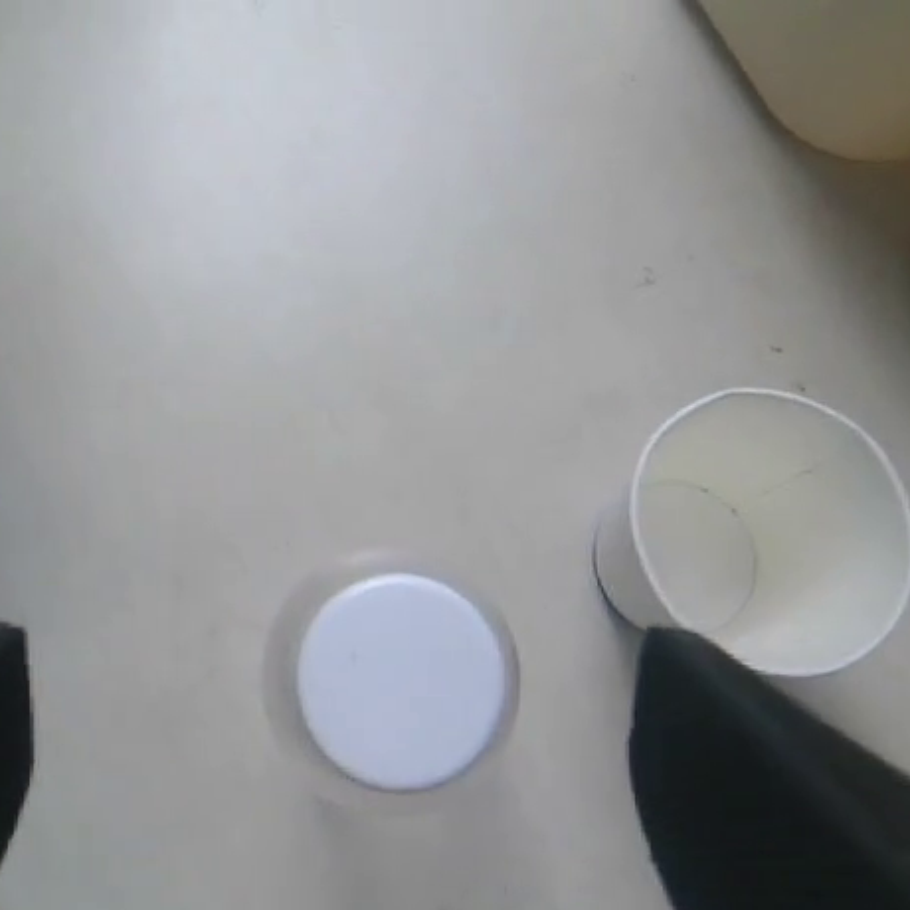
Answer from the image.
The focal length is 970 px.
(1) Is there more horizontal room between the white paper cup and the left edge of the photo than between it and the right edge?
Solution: Yes.
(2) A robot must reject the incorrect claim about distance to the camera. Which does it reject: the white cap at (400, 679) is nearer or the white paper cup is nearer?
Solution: The white paper cup is nearer.
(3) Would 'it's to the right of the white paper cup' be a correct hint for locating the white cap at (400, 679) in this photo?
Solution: No.
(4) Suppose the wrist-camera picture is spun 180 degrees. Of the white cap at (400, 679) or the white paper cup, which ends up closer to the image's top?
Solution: The white cap.
